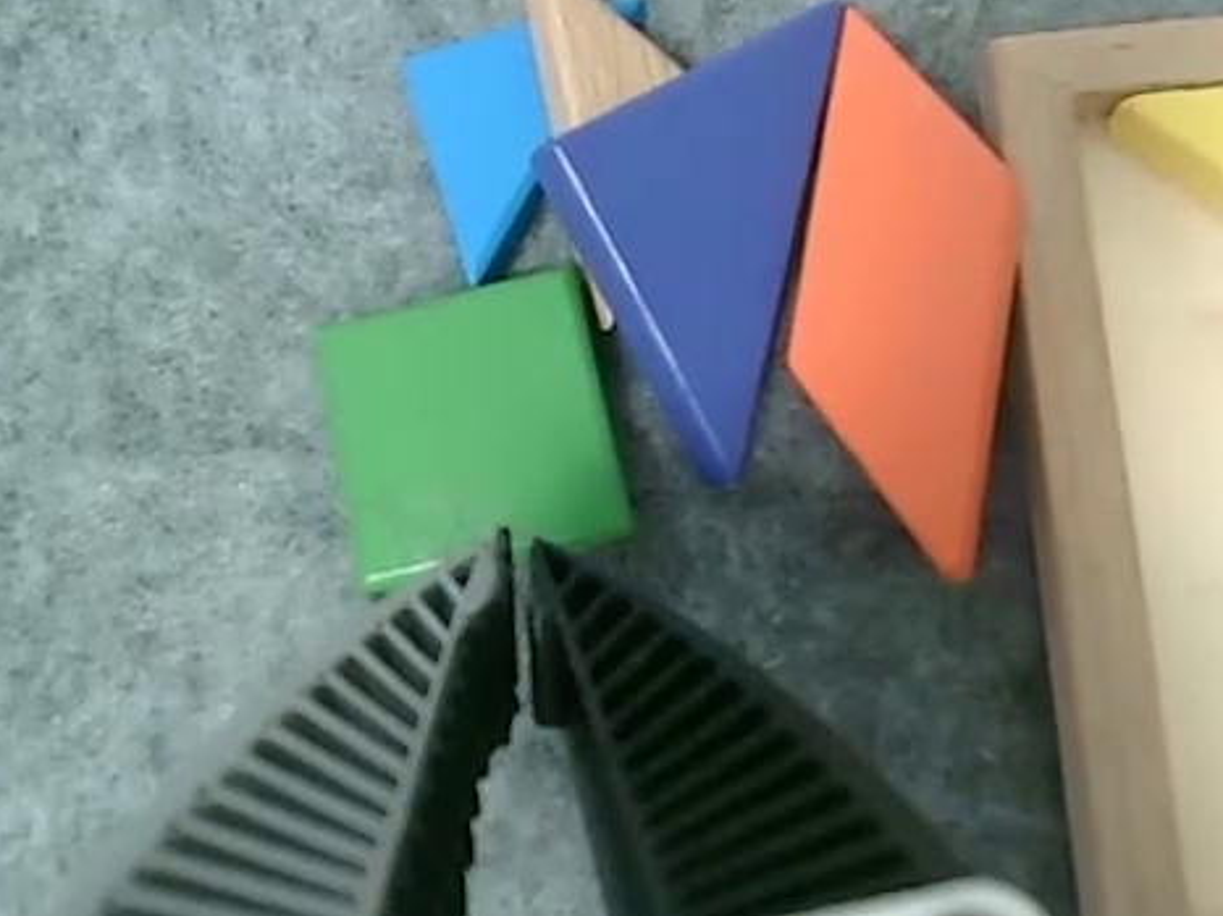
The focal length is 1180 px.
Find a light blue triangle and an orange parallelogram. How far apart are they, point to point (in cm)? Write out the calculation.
Light blue triangle: pixel (478, 143), depth ≈ 15.7 cm
Orange parallelogram: pixel (901, 303), depth ≈ 14.4 cm
Difference across the image ≈ 5.8 cm
Depth difference = 15.7 - 14.4 = 1.3 cm
Total distance = √(difference across the image² + depth difference²) = √(5.8² + 1.3²) = 5.9 cm
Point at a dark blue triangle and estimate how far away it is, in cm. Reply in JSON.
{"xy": [704, 234], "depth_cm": 14.3}
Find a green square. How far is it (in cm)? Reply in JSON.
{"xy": [471, 423], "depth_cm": 14.1}
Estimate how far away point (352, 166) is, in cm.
16.7
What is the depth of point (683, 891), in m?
0.08
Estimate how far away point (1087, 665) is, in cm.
13.6
